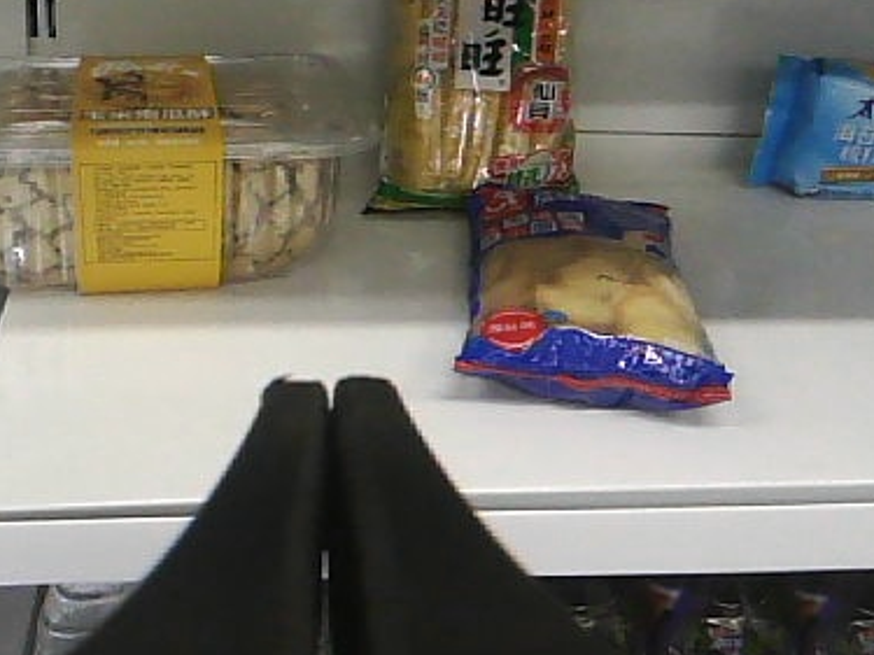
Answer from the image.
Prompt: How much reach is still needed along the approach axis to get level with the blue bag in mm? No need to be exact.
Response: approx. 386 mm

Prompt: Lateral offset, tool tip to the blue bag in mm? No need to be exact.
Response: right: 130 mm

